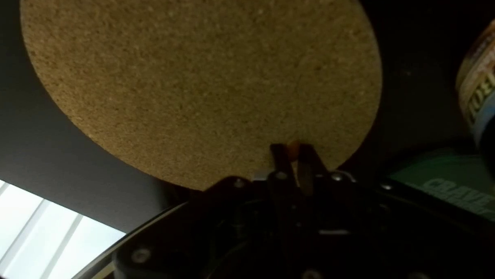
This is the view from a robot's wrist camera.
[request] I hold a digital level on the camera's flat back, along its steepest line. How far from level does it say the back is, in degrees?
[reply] 52
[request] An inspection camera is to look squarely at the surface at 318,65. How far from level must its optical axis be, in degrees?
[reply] 90
